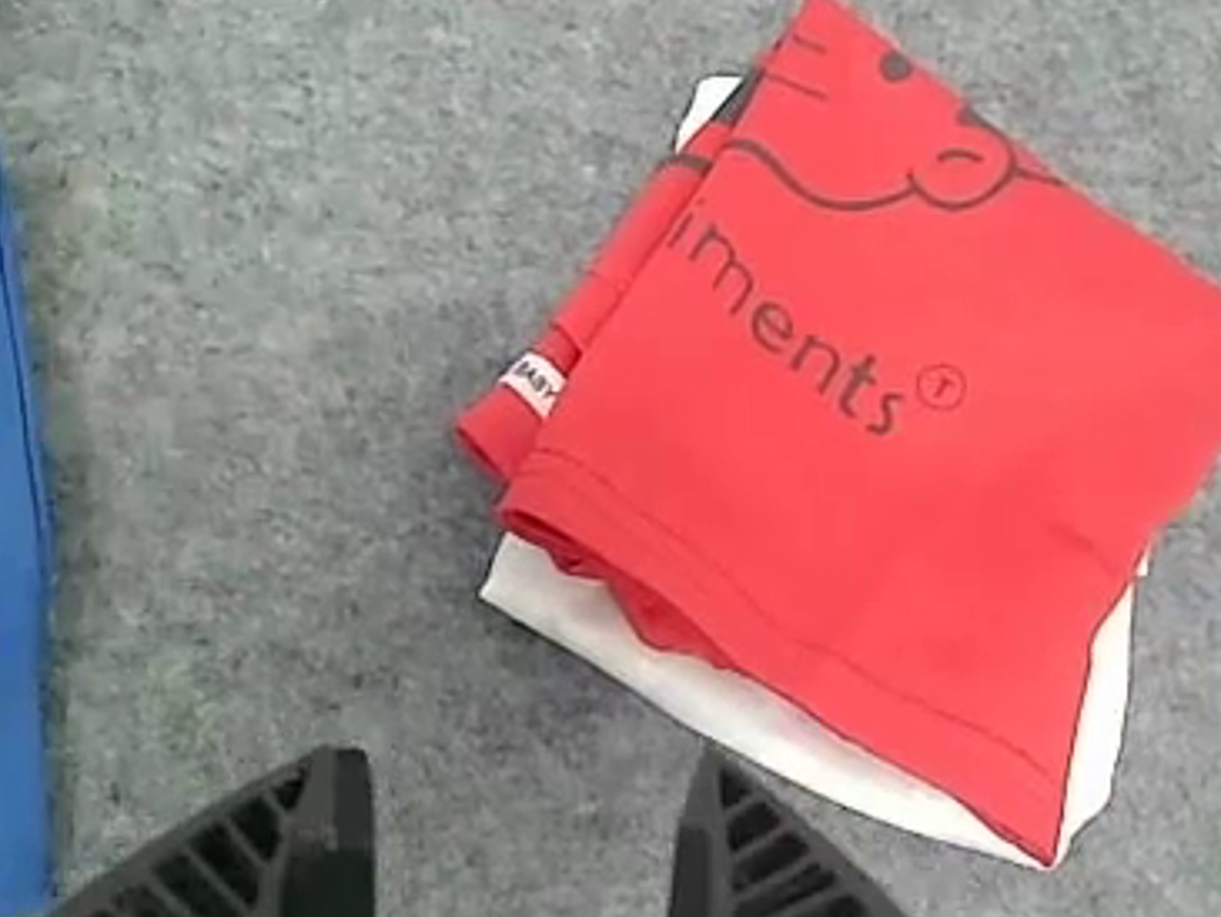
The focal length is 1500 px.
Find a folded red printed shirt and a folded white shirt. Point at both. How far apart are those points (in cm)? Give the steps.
Folded red printed shirt: at (881, 416), depth ≈ 35.8 cm
Folded white shirt: at (1105, 711), depth ≈ 37.6 cm
Offset across the image ≈ 9.4 cm
Depth offset = 37.6 − 35.8 = 1.8 cm
Total distance = √(offset across the image² + depth offset²) = √(9.4² + 1.8²) = 9.6 cm
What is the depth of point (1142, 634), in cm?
39.3
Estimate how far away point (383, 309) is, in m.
0.361
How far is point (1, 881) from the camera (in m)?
0.287
